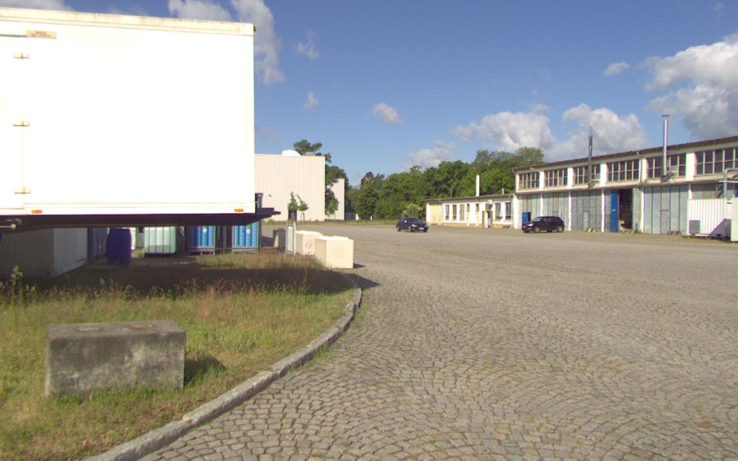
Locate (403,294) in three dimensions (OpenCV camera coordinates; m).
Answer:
(0.63, 1.15, 10.69)

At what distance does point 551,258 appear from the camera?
69.4 feet

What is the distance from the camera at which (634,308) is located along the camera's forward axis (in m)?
9.69

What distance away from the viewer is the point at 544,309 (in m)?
9.20

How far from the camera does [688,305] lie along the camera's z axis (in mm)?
10116

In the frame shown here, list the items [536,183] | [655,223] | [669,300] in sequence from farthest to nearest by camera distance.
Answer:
[536,183] → [655,223] → [669,300]

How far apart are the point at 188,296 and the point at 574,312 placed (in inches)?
231

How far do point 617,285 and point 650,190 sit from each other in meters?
44.4

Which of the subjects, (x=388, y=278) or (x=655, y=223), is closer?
(x=388, y=278)

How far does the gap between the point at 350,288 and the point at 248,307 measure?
307cm

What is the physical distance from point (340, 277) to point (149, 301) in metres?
5.38

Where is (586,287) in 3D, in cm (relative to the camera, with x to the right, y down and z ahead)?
(463, 117, 1250)

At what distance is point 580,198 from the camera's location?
201ft

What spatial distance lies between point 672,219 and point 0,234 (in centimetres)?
5220

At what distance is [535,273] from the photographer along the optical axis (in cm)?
1599

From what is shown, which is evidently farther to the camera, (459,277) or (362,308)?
(459,277)

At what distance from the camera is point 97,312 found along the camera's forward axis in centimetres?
699

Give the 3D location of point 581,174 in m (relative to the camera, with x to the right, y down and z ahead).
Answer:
(22.18, -5.68, 61.29)

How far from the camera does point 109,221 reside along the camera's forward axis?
7536 mm

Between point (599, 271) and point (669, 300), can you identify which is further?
point (599, 271)

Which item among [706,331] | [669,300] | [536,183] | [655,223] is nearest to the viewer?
[706,331]

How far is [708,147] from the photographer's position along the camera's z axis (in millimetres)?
46857

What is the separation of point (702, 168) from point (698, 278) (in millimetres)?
39432
